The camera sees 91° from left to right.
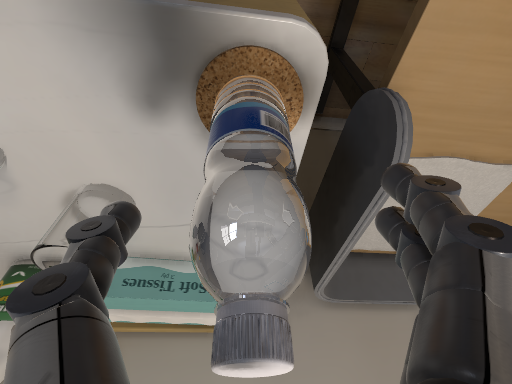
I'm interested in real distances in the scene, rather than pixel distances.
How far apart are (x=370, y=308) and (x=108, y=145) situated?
63.5 centimetres

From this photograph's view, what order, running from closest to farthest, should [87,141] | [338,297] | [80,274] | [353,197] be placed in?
1. [80,274]
2. [87,141]
3. [353,197]
4. [338,297]

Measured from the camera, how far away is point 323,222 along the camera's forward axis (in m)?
0.51

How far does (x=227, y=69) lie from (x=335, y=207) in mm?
320

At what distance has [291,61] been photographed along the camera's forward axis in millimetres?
215

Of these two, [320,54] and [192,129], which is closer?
[320,54]

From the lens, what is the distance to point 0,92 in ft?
0.75

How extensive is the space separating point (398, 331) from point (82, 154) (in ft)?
2.27

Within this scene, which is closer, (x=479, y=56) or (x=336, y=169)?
(x=479, y=56)

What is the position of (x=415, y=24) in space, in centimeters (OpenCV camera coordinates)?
(19.2, -20.2, 30.6)

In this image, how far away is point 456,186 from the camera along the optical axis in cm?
9.2

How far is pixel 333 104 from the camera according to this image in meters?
1.17

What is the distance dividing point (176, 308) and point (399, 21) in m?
1.18

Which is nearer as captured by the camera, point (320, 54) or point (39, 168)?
point (320, 54)

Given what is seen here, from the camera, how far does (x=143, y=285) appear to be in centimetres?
40.6

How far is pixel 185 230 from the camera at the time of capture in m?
0.38

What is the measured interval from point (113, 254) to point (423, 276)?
11.3 centimetres

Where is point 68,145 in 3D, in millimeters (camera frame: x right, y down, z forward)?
(-200, -50, 270)

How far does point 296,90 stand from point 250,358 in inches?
8.20

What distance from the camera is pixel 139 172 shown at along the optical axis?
30.0 centimetres

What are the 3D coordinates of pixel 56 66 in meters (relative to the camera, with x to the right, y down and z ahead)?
(-0.168, -0.106, 0.214)

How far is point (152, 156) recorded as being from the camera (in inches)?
11.15

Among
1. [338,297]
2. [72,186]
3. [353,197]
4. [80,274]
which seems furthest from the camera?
[338,297]
